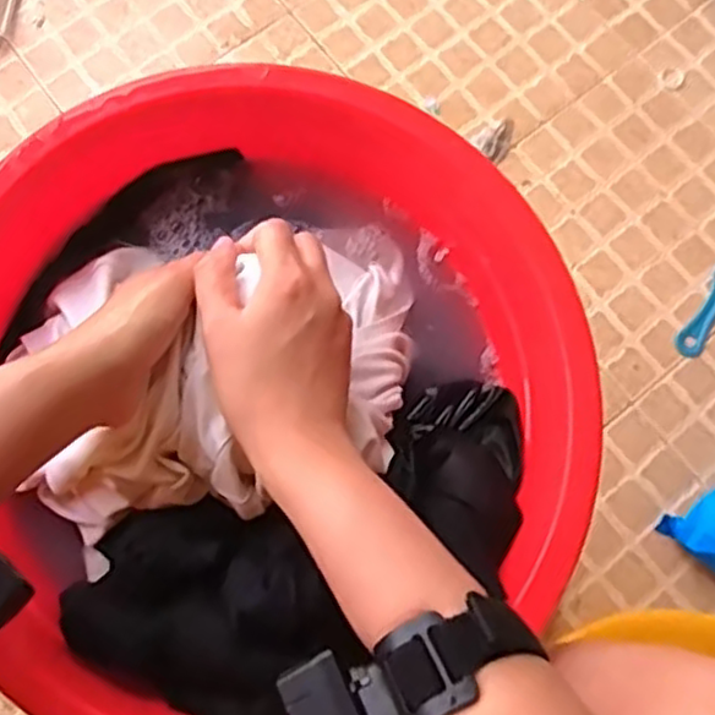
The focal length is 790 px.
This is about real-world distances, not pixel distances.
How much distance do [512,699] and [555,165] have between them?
73.0 centimetres

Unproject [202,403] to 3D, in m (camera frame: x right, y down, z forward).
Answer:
(-0.085, 0.023, 0.425)

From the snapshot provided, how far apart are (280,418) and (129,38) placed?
0.714 m

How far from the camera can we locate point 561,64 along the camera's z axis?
0.971m

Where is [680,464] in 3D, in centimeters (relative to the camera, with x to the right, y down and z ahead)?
(33.2, 10.6, 90.7)

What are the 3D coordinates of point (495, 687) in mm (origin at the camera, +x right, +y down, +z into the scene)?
(50, 124, 331)

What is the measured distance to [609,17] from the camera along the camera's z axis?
98.6 centimetres

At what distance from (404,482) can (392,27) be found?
669 millimetres

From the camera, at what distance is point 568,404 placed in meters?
0.469

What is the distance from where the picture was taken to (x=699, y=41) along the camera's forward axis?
3.254 feet

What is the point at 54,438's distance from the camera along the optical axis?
374mm

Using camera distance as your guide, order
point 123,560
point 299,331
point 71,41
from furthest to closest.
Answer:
1. point 71,41
2. point 123,560
3. point 299,331

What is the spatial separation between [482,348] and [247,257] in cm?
18.3

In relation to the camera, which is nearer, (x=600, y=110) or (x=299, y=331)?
(x=299, y=331)

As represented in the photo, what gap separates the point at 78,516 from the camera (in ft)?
1.610

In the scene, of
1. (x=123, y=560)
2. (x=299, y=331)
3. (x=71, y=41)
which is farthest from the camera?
(x=71, y=41)

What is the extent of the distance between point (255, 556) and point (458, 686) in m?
0.152

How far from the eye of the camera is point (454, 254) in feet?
1.771

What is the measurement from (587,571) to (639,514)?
8.2cm

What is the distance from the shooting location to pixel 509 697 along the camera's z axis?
1.081ft

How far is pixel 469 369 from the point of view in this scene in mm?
537

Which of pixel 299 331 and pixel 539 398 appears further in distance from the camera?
pixel 539 398

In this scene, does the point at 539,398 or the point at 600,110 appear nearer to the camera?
the point at 539,398
